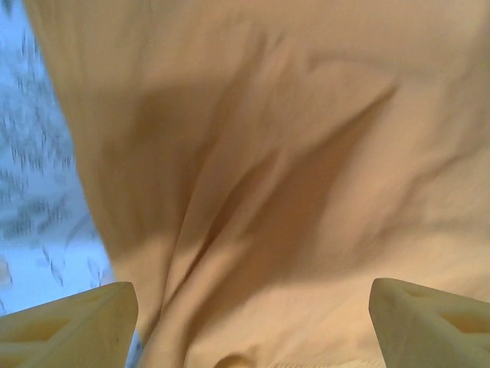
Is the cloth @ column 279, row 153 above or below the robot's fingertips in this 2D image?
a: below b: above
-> b
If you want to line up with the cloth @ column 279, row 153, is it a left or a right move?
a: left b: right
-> b
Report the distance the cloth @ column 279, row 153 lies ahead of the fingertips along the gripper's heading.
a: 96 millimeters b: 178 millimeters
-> a
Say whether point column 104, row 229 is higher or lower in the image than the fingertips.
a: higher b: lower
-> a
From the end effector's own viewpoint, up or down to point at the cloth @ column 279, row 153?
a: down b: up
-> b
